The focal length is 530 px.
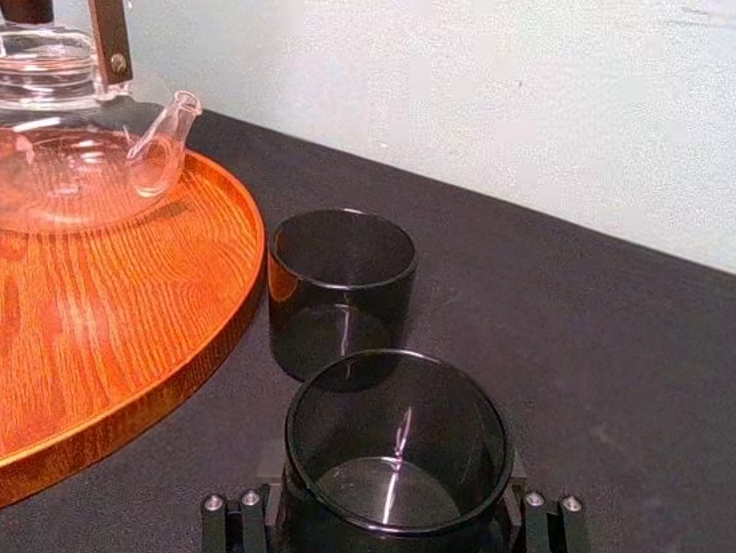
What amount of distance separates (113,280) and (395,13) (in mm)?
285

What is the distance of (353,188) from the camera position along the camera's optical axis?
0.407m

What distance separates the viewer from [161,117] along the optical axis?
0.930ft

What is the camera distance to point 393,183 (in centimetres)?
42.3

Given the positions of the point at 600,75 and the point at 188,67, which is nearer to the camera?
the point at 600,75

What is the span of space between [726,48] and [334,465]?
336mm

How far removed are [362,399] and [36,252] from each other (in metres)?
0.221

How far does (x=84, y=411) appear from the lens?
206 mm

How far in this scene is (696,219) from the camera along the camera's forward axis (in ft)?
1.205

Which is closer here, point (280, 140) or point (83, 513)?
point (83, 513)

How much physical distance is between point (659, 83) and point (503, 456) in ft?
0.980

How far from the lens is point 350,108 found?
46.0 centimetres

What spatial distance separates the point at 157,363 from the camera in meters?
0.232

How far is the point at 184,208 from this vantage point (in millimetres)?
348

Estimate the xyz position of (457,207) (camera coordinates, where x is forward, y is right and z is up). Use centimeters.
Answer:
(39.7, 6.7, 5.2)

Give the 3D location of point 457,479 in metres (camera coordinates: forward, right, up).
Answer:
(0.182, 0.032, -0.072)

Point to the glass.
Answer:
[401, 453]

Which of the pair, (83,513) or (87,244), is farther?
(87,244)
